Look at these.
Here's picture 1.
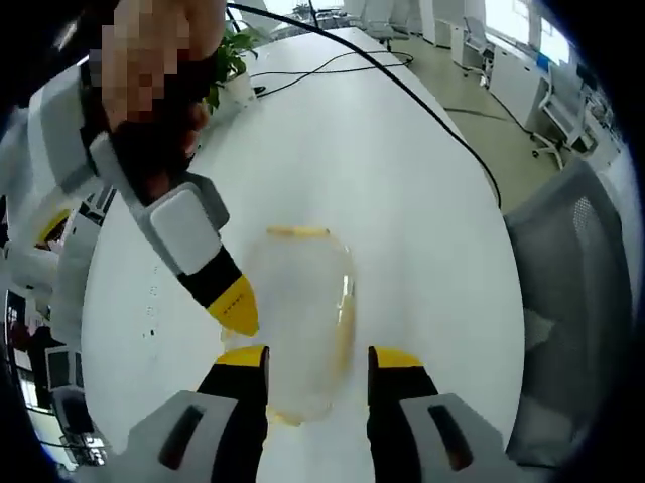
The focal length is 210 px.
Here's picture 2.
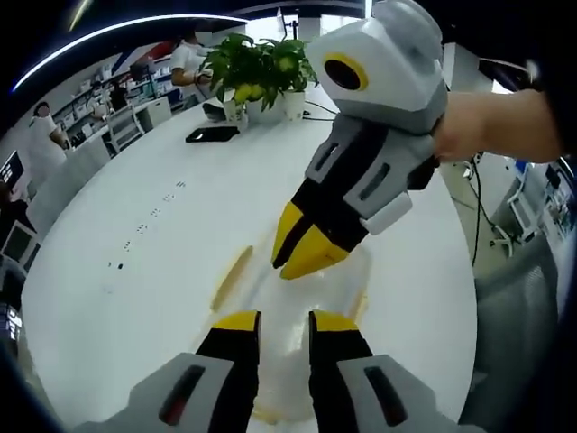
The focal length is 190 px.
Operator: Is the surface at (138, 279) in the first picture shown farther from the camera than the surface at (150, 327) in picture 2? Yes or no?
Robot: Yes.
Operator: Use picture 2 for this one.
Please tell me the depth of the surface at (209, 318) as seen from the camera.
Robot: 19.1 cm.
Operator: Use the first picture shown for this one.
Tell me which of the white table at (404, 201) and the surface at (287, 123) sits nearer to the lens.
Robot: The white table at (404, 201).
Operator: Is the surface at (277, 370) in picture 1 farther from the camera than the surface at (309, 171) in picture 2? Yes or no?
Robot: Yes.
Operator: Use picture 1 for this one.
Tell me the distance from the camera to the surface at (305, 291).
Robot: 25.4 cm.
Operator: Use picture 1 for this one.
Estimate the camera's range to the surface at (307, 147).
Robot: 34.9 cm.
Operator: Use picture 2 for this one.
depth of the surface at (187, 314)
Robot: 19.2 cm.
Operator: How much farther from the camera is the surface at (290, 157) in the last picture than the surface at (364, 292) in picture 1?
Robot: 17.1 cm.
